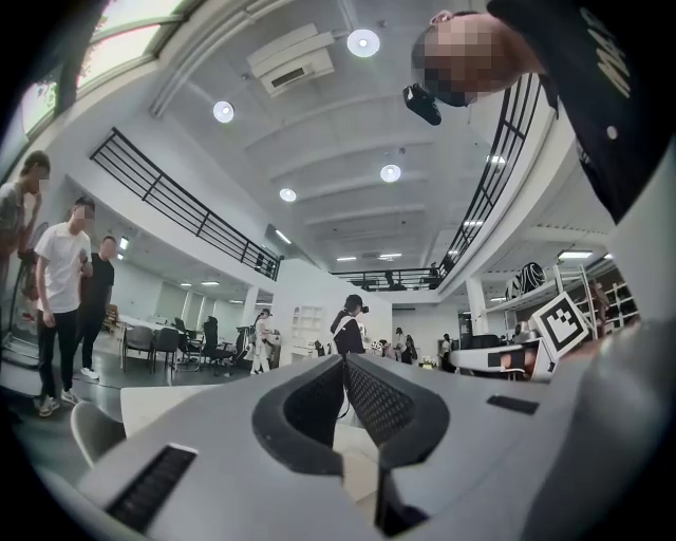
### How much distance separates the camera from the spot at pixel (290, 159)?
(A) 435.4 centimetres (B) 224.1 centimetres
A

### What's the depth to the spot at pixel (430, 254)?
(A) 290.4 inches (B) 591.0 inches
A

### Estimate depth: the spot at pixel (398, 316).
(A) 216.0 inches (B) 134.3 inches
A

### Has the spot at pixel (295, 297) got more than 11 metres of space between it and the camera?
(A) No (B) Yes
A

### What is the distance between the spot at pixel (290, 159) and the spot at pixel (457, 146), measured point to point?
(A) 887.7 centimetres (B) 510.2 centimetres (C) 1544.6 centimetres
B

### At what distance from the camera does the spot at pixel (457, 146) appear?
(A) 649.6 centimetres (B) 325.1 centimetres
B

